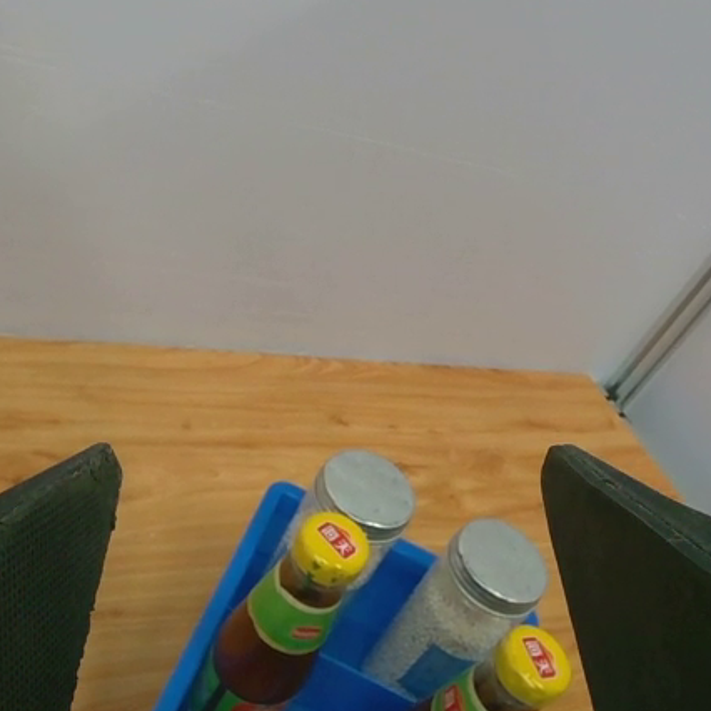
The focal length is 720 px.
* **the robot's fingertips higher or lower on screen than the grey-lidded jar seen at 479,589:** Higher.
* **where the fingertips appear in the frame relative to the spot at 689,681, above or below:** Above.
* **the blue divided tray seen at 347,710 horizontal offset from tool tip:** Right by 0.6 cm.
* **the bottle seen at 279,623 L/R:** Left.
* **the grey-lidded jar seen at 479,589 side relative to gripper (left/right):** Right.
